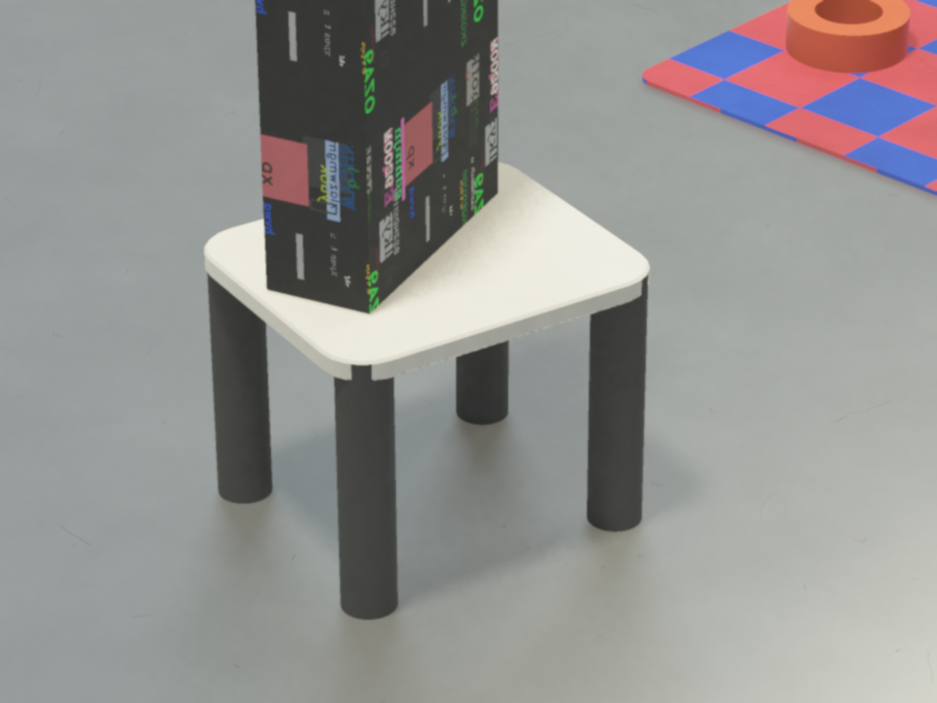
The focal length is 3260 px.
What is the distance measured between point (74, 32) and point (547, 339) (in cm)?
37.1

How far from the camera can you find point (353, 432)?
42.88 inches

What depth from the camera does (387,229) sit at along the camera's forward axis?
3.608 feet

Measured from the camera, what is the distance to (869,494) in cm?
119.5

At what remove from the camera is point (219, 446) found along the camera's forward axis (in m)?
1.184

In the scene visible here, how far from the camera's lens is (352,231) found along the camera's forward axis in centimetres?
109.0

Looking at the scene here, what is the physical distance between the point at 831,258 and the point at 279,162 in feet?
1.119

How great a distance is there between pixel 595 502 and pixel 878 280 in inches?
8.78

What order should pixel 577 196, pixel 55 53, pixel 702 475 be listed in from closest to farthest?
pixel 702 475 → pixel 577 196 → pixel 55 53

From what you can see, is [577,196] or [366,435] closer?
[366,435]

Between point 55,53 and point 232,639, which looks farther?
point 55,53

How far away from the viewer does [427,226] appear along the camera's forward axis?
3.707 ft

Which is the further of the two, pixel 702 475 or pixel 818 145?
pixel 818 145

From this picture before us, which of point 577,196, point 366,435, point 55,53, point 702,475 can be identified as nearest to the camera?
point 366,435

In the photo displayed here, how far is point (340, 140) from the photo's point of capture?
1.075 m

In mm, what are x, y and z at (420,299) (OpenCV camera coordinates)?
(-16, -18, 1113)

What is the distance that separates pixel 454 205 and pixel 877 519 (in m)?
0.193

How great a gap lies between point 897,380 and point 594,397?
0.169 metres

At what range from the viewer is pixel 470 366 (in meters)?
1.228

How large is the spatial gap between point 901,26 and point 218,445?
47.2 centimetres

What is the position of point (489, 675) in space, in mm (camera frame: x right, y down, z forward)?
(7, 109, 1097)

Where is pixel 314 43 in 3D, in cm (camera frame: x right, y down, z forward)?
(-5.0, -10.0, 106.2)

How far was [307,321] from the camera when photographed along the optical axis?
1.099 meters
